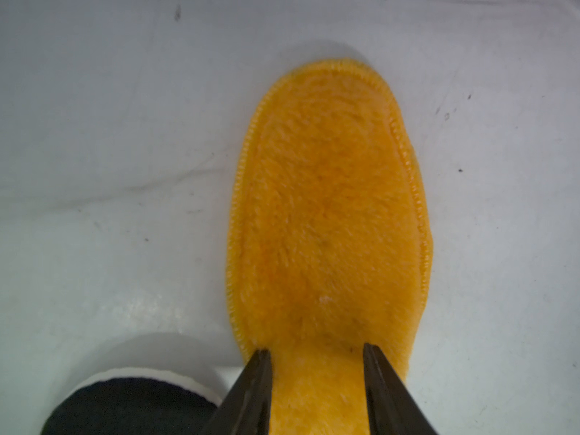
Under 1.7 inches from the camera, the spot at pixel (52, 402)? no
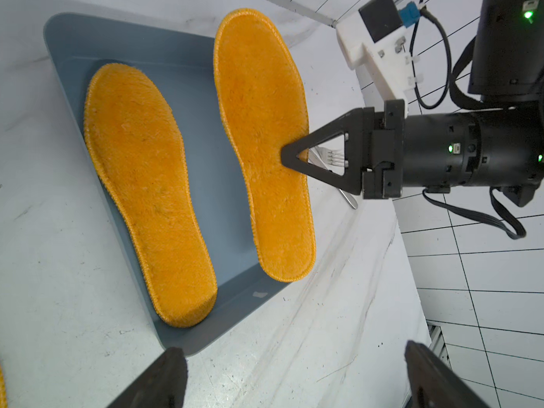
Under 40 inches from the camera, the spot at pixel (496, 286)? yes
